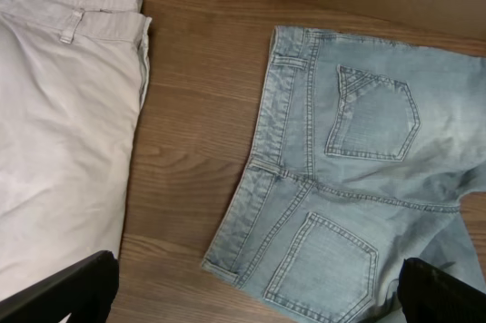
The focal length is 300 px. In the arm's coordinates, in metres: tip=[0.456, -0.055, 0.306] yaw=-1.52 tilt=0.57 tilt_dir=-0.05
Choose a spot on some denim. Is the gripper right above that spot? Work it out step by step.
Denim: pixel (401, 126)
Spot straight below the gripper: (245, 213)
Error right in the image ≈ 0.214 m
Error up in the image ≈ 0.119 m
Image right, in the arm's axes = (cos(yaw), sin(yaw)) = (cos(-1.52), sin(-1.52)) = (0.051, -0.999)
Image up, in the arm's axes = (-sin(yaw), cos(yaw)) = (0.999, 0.051)
Move = error right · image right + error up · image up = 0.214 · (0.051, -0.999) + 0.119 · (0.999, 0.051) = (0.130, -0.208) m
Goal = tip + move = (0.456, -0.055) + (0.130, -0.208) = (0.586, -0.263) m
Length of the move = √(0.130² + (-0.208)²) = 0.245 m
Lined up (within 0.02 m)? 0.245 ≥ 0.02, so no
